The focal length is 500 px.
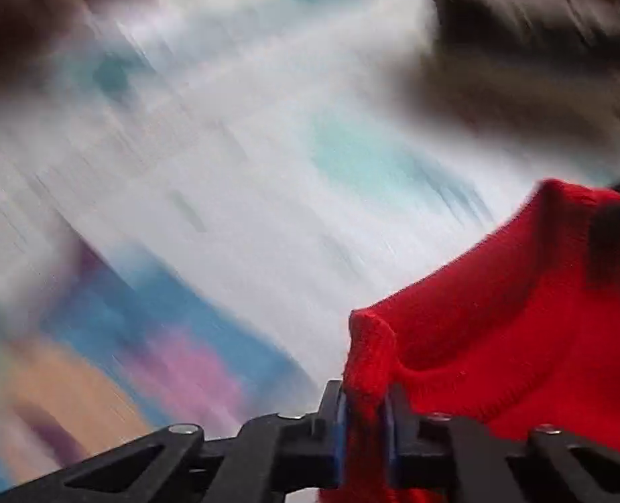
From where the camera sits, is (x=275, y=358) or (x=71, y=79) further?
(x=71, y=79)

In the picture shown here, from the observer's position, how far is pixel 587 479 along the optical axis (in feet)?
0.21

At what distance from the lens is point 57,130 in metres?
0.52

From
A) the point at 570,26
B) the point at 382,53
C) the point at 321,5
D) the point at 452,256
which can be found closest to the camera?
the point at 452,256

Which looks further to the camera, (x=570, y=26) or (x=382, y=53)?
(x=382, y=53)

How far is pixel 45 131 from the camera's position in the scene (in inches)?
20.20

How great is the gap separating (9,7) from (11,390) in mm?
669

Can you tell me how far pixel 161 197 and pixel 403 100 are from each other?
320 mm

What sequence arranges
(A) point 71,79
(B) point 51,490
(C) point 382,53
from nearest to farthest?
(B) point 51,490
(A) point 71,79
(C) point 382,53

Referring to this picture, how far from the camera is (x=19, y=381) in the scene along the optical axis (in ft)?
0.99

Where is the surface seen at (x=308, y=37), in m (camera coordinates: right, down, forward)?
(-0.008, -0.325, 0.710)

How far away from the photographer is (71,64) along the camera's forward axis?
637 millimetres

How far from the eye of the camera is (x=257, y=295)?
1.205 feet

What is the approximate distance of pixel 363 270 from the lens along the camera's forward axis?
390 millimetres

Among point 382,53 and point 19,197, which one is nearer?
point 19,197

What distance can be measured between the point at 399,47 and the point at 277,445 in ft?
2.36

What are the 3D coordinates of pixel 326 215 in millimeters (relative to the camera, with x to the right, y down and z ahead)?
(14, -31, 431)

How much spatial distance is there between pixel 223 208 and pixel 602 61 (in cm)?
49.0

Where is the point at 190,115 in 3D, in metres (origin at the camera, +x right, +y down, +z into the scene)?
(-0.136, -0.153, 0.537)

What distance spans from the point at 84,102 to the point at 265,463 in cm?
59.2

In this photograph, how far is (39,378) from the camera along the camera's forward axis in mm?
307

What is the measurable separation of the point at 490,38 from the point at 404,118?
0.14m

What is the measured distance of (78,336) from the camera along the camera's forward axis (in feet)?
1.09
